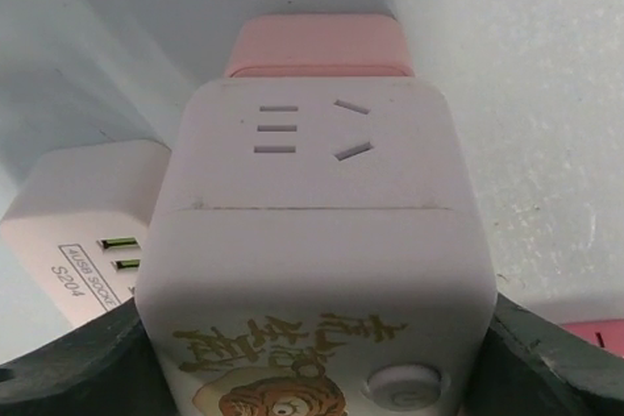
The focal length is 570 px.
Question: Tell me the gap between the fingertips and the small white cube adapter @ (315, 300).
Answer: Approx. 62 millimetres

